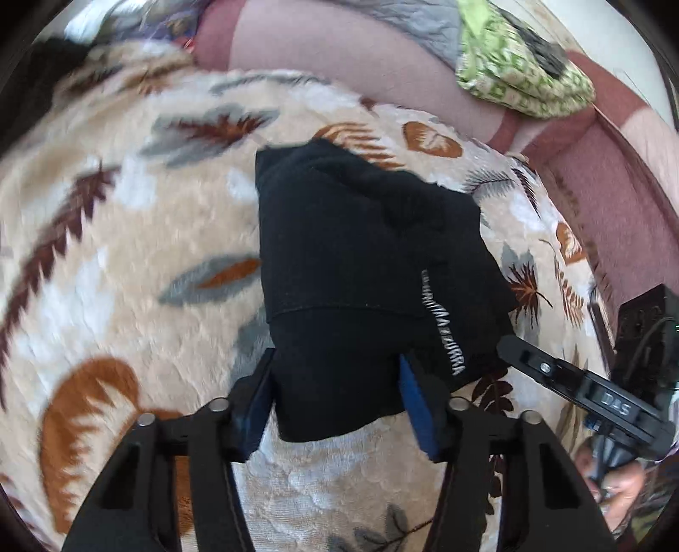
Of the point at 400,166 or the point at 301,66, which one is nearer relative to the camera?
the point at 400,166

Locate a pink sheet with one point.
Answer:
(339, 55)

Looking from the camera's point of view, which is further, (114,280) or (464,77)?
(464,77)

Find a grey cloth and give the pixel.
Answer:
(407,17)

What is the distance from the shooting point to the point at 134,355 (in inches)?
4.30

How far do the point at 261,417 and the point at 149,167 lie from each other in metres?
0.219

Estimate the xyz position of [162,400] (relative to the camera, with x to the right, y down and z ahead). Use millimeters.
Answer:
(-93, 61, 105)

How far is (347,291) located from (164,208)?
0.150 m

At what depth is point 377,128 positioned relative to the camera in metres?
0.304

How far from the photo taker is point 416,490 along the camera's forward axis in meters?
0.122

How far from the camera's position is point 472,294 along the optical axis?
0.165m

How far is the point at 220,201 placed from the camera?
17.5 cm

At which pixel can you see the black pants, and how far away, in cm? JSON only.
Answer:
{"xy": [360, 263], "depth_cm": 12.7}

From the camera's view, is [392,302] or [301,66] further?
[301,66]

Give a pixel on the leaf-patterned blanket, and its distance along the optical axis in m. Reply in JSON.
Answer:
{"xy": [127, 254], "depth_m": 0.132}

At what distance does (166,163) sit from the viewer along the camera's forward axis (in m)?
0.174

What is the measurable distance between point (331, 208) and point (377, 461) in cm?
14.7

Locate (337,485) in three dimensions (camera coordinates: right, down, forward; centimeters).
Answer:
(-0.1, 11.1, 11.3)

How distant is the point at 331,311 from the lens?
10.8 centimetres

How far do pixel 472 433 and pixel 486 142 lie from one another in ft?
2.254

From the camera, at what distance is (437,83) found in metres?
0.389
